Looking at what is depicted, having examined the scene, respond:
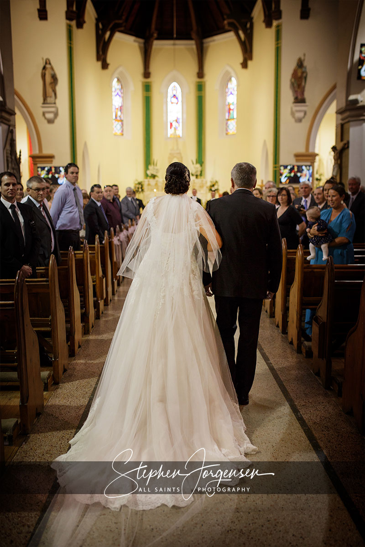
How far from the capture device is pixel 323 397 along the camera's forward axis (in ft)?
11.2

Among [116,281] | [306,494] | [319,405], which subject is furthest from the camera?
[116,281]

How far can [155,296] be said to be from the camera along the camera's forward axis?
2.68 meters

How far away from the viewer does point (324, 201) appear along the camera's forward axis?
6.58 meters

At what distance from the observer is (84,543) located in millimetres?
1955

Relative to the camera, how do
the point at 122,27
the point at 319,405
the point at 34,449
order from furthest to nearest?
the point at 122,27
the point at 319,405
the point at 34,449

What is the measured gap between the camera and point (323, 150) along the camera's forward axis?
17516 millimetres

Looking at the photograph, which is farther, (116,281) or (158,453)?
(116,281)

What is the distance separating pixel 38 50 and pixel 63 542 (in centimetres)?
1193

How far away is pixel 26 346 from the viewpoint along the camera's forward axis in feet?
9.52

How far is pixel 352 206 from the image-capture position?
21.3ft

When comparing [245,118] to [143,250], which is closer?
[143,250]

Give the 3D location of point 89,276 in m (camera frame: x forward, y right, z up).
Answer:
(5.07, -0.98, -0.04)

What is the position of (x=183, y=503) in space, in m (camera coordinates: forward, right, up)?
(2.18, 0.01, -1.04)

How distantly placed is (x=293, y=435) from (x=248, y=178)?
5.18ft

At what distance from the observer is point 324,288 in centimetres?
365

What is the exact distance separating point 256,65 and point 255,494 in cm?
1426

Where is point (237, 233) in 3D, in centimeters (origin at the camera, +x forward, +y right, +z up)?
(296, 34, 25)

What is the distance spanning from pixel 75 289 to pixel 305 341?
222 centimetres

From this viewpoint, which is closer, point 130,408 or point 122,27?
point 130,408

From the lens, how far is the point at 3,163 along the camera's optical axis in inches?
332

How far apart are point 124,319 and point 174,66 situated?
641 inches

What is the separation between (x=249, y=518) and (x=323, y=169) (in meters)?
16.6
